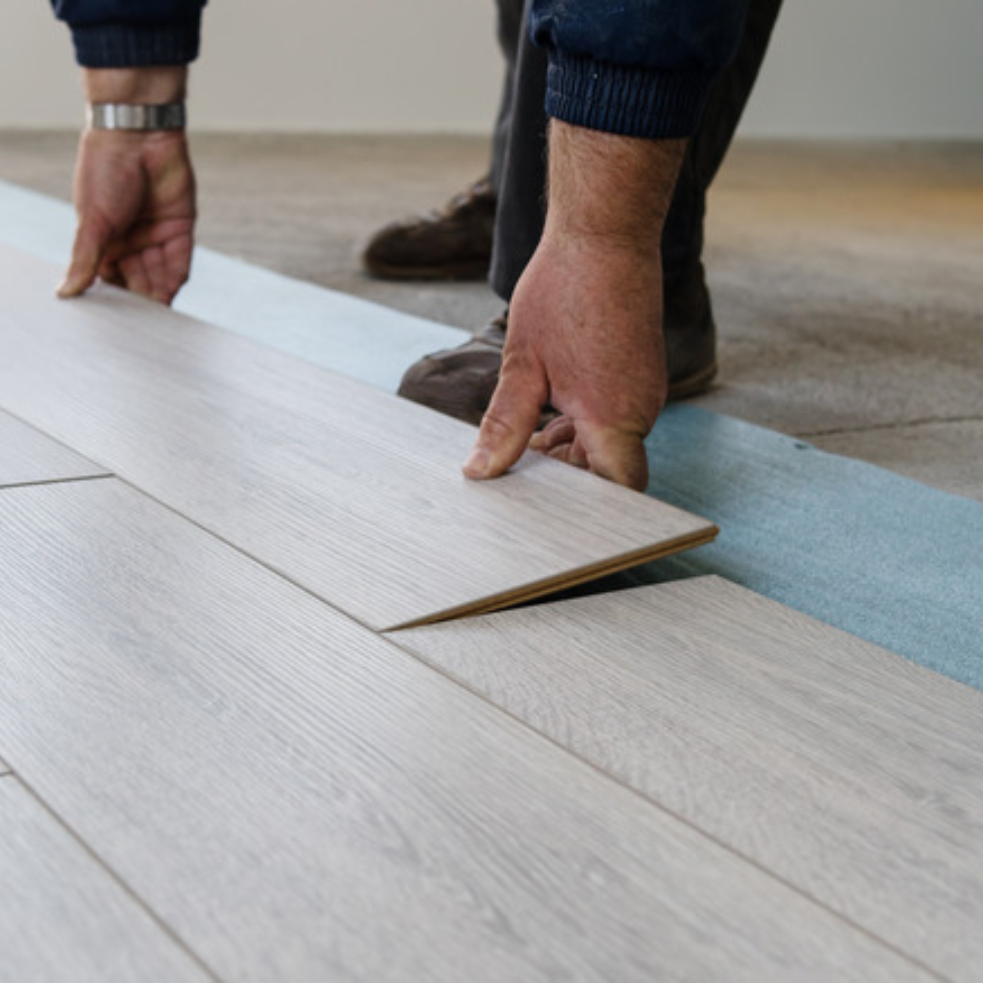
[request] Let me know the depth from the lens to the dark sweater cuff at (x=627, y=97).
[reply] 1.43 metres
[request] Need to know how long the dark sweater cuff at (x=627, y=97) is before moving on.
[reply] 0.09 metres
